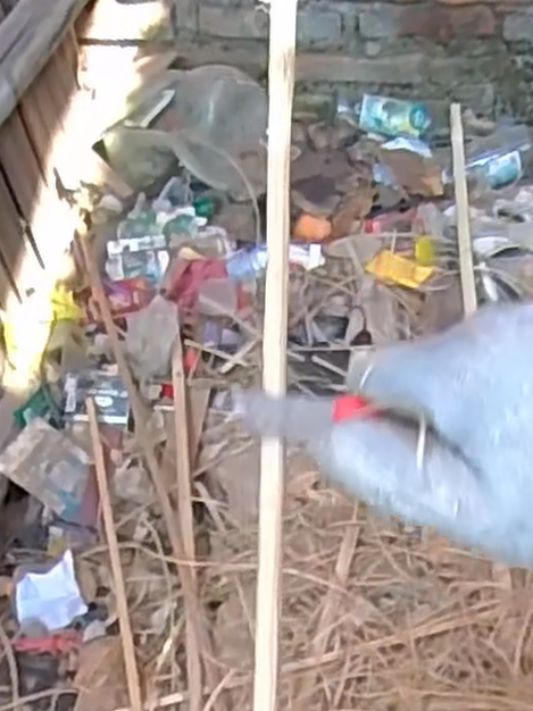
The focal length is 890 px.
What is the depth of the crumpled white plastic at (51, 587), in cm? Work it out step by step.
Opposite edges: (69, 550), (23, 630)
Real size ~ 9.2 cm
Size in pixels = sqrt((69 - 23)**2 + (630 - 550)**2) = 92 px
Depth = focal length * real size / size in pixels = 890 * 9.2 / 92 = 89.0 cm
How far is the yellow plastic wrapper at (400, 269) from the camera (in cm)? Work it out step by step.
Opposite edges: (368, 262), (427, 281)
Real size ~ 7.9 cm
Size in pixels = sqrt((427 - 368)**2 + (281 - 262)**2) = 62 px
Depth = focal length * real size / size in pixels = 890 * 7.9 / 62 = 113.4 cm
